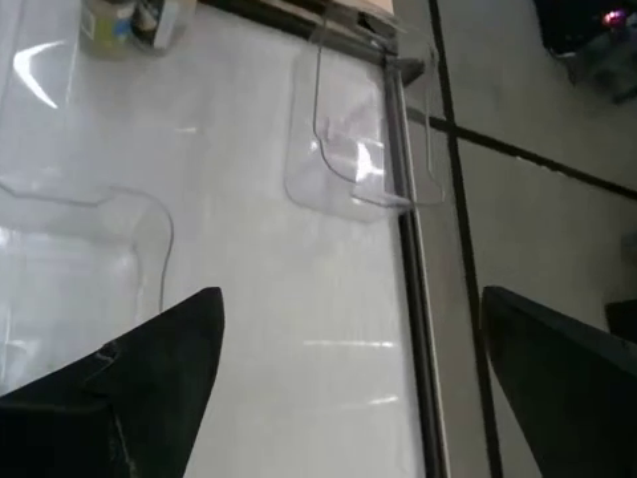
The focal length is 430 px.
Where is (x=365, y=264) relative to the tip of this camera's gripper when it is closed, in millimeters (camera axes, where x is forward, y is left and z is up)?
(448, -49, -15)

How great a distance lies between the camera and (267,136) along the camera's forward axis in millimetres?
537

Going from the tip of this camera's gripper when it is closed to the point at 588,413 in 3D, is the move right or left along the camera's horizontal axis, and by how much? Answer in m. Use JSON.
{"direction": "right", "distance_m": 0.033}

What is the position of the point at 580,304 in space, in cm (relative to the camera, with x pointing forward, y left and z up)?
(219.5, -134.5, -33.7)

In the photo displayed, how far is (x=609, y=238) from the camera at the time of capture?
2528 millimetres

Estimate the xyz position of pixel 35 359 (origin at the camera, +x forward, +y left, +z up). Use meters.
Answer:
(0.358, 0.236, -0.100)

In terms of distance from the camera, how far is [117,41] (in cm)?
44.4

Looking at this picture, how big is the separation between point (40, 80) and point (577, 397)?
50.4 centimetres

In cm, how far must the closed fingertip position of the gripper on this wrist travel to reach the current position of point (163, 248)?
36.8

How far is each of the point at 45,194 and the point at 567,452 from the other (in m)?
0.442

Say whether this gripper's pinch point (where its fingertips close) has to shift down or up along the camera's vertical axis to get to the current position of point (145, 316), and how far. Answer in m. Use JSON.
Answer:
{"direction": "down", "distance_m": 0.055}

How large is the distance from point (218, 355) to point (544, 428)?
0.070m

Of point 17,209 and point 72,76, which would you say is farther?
point 72,76

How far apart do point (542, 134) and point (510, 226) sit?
75.9 cm

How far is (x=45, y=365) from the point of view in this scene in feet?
1.184

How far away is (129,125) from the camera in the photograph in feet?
1.487

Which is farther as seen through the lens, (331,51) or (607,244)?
(607,244)

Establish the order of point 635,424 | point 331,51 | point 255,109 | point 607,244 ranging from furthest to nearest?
point 607,244 > point 331,51 > point 255,109 > point 635,424

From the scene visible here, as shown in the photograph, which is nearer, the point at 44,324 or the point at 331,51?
the point at 44,324

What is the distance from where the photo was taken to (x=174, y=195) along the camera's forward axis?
1.500ft

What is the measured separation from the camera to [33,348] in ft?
1.181

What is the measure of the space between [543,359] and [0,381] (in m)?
0.406

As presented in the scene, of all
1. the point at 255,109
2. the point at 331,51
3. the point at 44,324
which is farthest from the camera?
the point at 331,51

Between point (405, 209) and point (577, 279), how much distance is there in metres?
2.140

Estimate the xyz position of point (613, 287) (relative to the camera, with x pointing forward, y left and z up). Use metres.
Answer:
(2.397, -1.659, -0.272)

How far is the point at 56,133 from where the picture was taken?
41.5 centimetres

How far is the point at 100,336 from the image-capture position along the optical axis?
1.270ft
